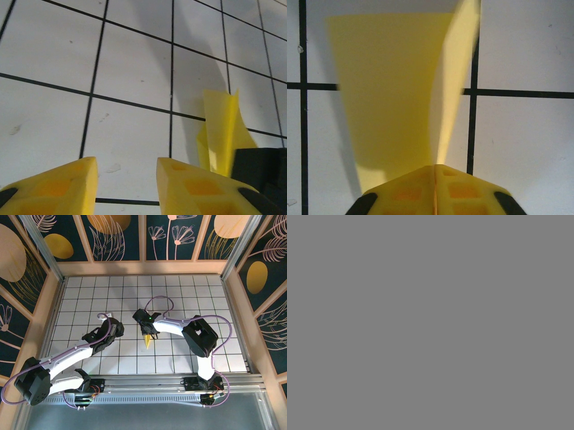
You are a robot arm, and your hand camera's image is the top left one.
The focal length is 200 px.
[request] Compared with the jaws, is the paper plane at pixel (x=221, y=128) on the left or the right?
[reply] right
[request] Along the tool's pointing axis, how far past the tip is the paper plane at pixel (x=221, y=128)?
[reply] 0.143 metres
